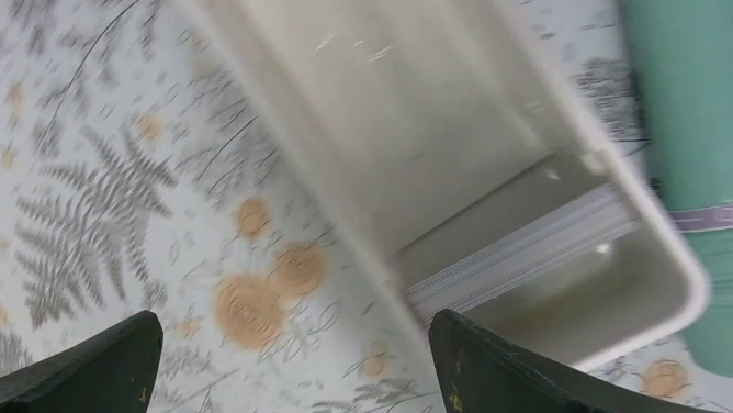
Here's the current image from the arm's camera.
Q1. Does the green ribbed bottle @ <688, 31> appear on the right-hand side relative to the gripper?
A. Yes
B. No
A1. A. Yes

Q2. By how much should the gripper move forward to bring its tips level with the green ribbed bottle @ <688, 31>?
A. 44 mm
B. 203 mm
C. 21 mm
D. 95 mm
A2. D. 95 mm

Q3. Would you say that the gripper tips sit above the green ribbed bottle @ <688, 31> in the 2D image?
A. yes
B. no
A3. B. no

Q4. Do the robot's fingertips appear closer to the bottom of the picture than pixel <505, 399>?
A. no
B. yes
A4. A. no

